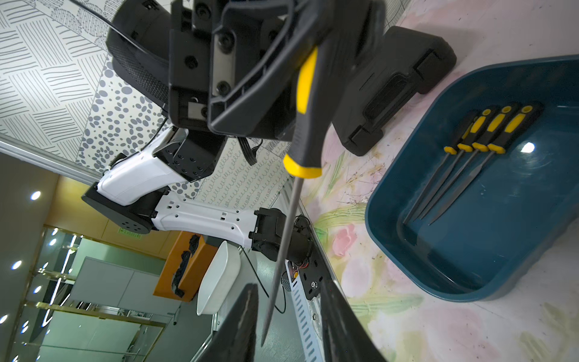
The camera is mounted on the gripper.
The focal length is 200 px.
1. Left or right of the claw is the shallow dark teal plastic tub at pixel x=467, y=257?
Right.
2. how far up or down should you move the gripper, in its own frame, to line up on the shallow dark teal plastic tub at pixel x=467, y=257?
0.097 metres down.
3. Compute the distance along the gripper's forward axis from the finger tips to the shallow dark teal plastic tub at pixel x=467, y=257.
0.113 metres.
